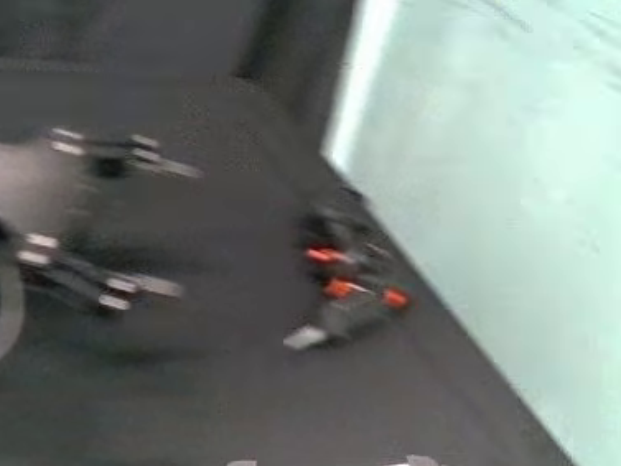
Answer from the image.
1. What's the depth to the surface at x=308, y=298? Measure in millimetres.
490 millimetres
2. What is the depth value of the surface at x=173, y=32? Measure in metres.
0.846 metres
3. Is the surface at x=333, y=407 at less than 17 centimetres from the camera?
no
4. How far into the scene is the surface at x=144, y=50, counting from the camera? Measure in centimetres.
84.0 centimetres
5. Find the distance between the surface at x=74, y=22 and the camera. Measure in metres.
0.786 metres
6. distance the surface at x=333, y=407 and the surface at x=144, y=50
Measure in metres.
0.599 metres
